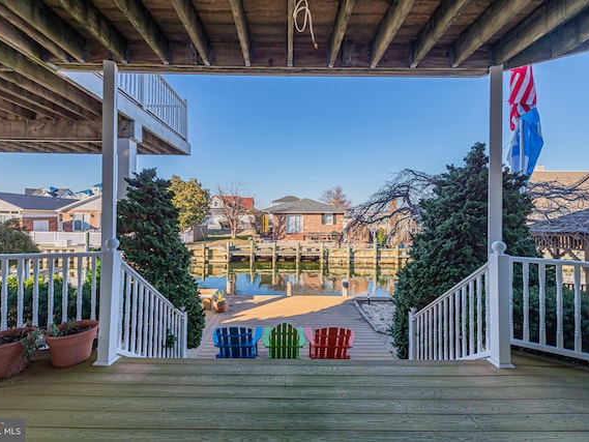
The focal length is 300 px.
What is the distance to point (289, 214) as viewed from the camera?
79.1 ft

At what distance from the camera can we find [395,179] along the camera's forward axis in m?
5.59

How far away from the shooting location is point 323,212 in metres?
23.6

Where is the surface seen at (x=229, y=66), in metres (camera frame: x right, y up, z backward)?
(-0.60, 1.41, -2.75)

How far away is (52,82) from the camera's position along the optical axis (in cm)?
317

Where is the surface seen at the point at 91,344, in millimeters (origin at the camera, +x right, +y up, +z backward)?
(-1658, -1006, -2404)

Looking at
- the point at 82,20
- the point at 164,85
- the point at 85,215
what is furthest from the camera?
the point at 85,215

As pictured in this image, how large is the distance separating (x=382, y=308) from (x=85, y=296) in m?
6.97

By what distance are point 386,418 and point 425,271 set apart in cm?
235

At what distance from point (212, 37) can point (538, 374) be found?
374 centimetres

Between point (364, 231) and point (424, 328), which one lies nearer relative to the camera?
point (424, 328)

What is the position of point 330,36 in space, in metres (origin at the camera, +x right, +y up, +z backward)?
(0.31, 1.59, -2.61)

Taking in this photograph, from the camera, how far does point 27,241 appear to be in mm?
7236

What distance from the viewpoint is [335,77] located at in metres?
2.96

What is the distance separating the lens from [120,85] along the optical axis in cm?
388

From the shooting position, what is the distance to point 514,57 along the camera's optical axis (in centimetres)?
271

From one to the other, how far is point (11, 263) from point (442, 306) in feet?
29.0

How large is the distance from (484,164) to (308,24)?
8.59ft

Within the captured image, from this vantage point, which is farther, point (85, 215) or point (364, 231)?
point (85, 215)

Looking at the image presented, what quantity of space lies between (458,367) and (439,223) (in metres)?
1.84

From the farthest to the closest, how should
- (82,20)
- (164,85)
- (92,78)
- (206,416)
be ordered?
(164,85)
(92,78)
(82,20)
(206,416)

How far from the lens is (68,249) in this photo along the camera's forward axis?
38.9 ft
